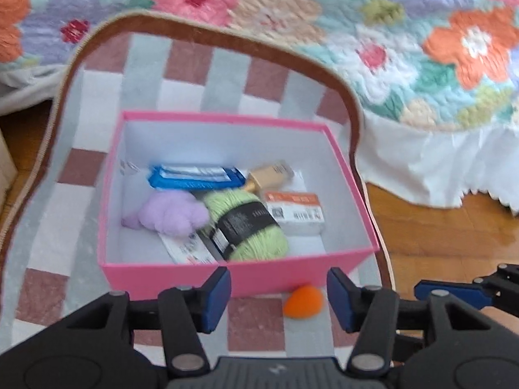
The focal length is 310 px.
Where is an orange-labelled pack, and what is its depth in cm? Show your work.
Position in the image: (297, 212)
Edge pixels: (294, 192), (294, 235)
Size in the image = 235 - 192 = 43 px
True size ≈ 6.1 cm
Distance from the camera = focal length * true size / size in the image = 310 * 6.1 / 43 = 44.0 cm
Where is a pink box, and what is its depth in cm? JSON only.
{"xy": [174, 273], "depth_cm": 26.2}
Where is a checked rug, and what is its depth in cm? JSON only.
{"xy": [47, 236], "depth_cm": 31.9}
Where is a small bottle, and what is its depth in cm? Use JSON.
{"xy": [271, 177], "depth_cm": 44.4}
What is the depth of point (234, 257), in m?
0.335
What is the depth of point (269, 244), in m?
0.336
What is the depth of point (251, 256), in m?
0.329
